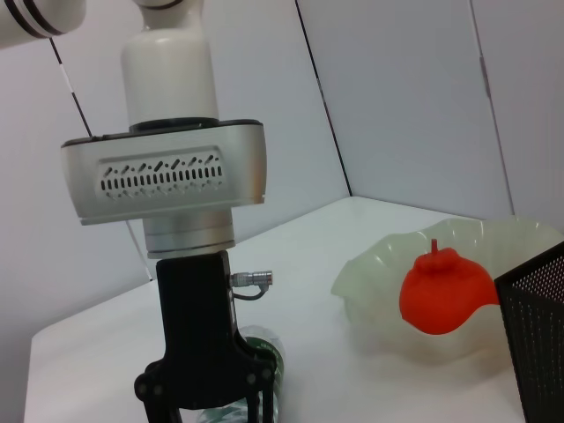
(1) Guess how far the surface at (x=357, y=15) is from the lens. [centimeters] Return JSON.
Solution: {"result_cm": 80.6}
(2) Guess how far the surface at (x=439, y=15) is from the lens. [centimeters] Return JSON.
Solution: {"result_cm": 65.7}
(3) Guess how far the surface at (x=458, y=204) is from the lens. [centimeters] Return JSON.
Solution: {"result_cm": 76.5}
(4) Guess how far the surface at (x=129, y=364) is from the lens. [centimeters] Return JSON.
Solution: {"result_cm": 64.4}
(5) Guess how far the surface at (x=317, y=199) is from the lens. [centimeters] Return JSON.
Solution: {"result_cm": 103.1}
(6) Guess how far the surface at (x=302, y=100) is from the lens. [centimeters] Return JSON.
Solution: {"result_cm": 98.2}
